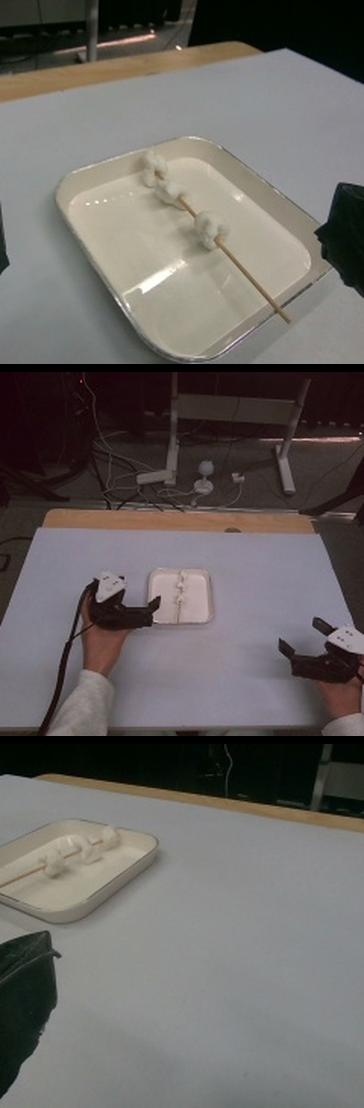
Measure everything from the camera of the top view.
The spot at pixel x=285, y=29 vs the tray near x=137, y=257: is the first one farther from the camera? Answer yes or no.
Yes
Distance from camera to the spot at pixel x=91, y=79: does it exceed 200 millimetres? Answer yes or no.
Yes
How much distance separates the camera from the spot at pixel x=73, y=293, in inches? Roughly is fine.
7 inches
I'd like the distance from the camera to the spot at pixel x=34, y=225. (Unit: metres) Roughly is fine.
0.21 metres
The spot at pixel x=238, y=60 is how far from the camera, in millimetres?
494 millimetres
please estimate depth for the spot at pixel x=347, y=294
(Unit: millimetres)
227 millimetres
